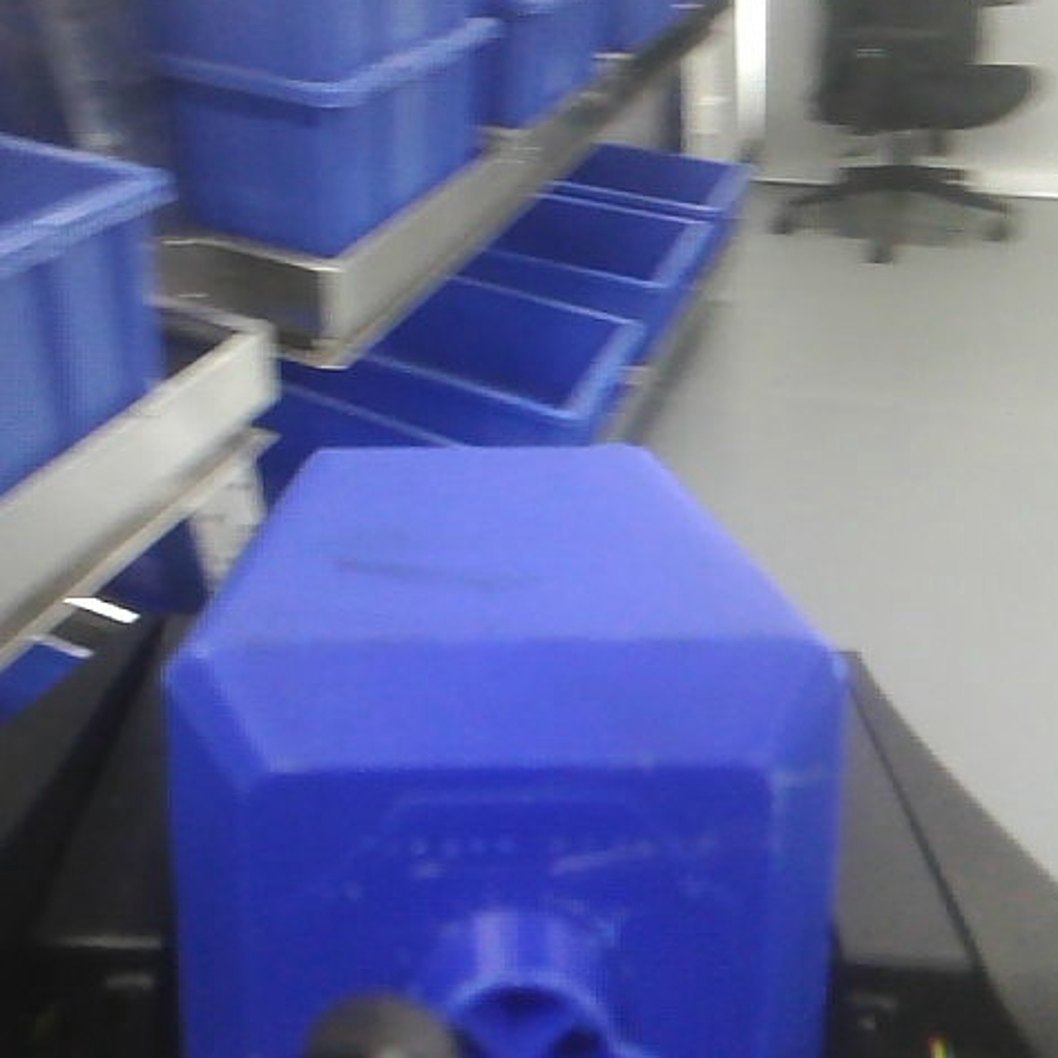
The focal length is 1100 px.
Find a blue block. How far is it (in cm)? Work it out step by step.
Position in the image: (507, 739)
Endpoints: (172, 752), (840, 752)
Apparent span = 840 - 172 = 668 px
Physical span ~ 4.5 cm
Distance from the camera = focal length * physical span / apparent span = 1100 * 4.5 / 668 = 7.4 cm
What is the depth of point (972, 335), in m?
2.483
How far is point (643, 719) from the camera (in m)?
0.072
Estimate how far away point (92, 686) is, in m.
0.103
